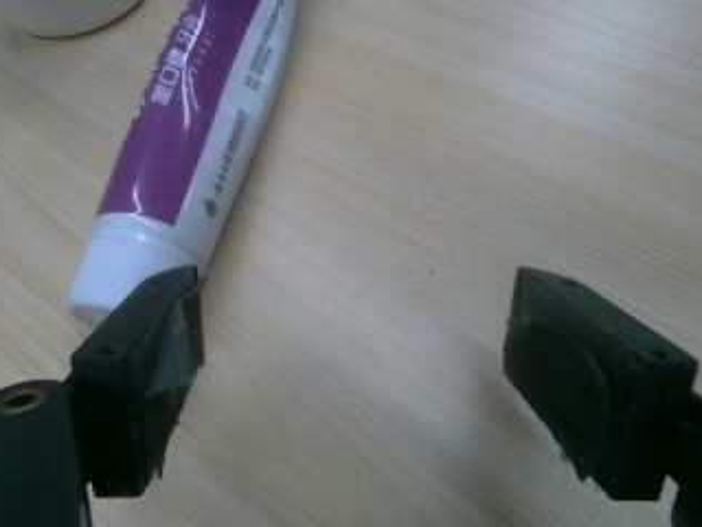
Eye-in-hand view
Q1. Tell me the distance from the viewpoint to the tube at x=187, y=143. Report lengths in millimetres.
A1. 123 millimetres

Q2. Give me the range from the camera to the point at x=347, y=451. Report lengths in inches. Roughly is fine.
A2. 4 inches

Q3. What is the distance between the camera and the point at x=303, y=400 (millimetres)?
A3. 117 millimetres

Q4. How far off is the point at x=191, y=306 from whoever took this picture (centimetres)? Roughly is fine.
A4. 8 centimetres

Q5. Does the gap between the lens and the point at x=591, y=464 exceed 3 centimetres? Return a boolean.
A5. true

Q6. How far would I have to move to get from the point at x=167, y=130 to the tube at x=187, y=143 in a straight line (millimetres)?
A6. 6 millimetres

